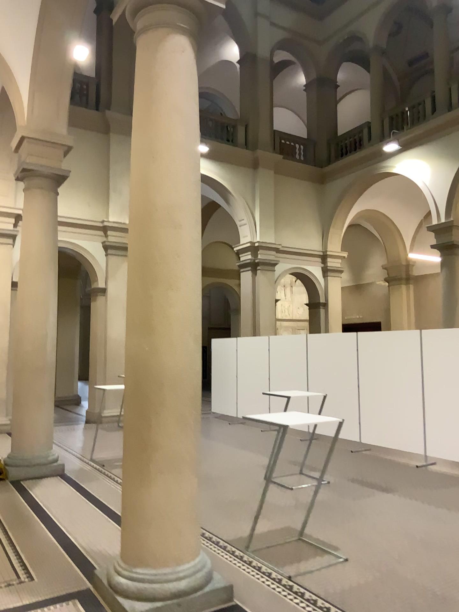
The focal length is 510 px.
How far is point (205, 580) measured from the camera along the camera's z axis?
10.7 ft

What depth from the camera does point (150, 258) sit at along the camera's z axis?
3.42 m

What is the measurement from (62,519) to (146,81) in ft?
13.2

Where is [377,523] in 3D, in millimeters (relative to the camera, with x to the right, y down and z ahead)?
(1377, 2070, 4691)

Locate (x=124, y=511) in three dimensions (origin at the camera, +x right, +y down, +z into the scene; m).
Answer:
(-0.69, 1.40, 3.36)

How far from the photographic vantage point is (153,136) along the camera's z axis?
11.6 ft

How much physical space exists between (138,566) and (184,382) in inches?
48.0

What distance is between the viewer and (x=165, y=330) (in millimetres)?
3361

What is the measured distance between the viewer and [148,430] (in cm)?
332

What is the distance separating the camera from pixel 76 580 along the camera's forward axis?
3.62 meters

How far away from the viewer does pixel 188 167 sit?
349 centimetres

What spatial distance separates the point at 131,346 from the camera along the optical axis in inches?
136

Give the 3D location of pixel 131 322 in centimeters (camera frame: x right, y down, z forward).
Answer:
(-66, 16, 347)

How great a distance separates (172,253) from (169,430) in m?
1.17

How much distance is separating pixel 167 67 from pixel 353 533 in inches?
161

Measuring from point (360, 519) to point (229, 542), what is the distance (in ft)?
4.45

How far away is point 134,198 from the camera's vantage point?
11.6ft
